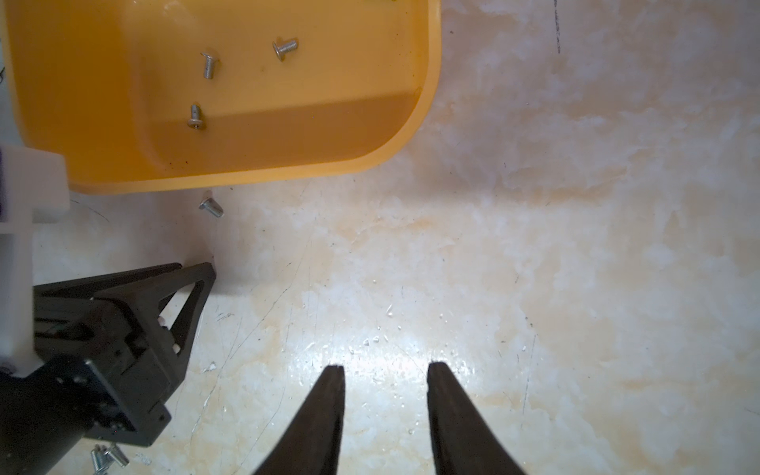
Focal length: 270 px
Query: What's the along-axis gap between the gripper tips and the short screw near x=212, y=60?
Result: around 16.6 cm
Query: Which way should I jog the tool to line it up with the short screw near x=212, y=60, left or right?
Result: left
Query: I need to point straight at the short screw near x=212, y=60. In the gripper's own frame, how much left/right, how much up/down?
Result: 12.7 cm left / 10.7 cm up
